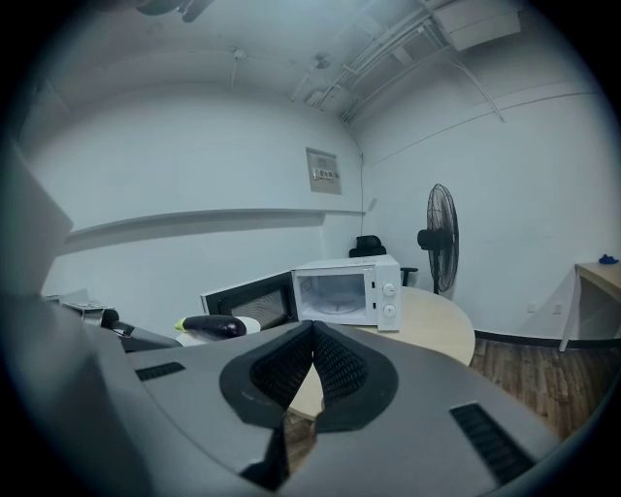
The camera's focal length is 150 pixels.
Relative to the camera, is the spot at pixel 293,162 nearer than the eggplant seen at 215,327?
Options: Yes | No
No
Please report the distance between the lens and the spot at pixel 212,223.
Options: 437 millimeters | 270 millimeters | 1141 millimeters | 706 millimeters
1141 millimeters
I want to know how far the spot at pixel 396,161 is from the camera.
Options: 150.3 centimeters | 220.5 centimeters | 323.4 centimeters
150.3 centimeters
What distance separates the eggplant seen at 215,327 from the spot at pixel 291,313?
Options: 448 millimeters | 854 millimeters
448 millimeters
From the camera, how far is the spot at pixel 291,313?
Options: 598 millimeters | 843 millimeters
598 millimeters
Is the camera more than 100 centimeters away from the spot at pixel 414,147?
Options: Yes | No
Yes
